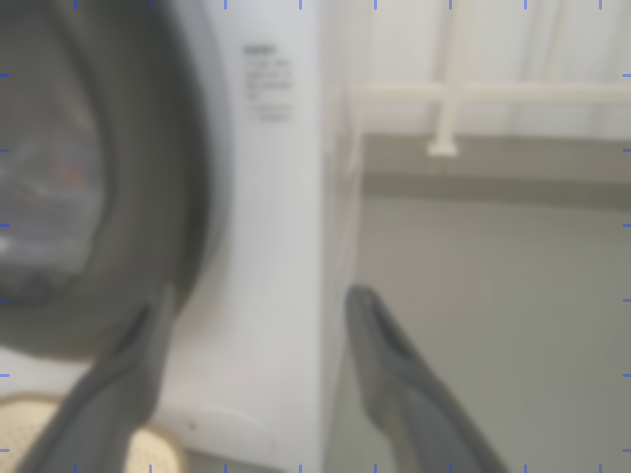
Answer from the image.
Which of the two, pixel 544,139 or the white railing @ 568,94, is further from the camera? pixel 544,139
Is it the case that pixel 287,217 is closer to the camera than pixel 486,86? Yes
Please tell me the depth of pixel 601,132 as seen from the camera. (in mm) 1295
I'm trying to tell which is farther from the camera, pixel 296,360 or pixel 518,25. pixel 518,25
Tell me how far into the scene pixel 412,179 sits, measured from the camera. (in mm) 1156
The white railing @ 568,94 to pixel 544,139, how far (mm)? 196
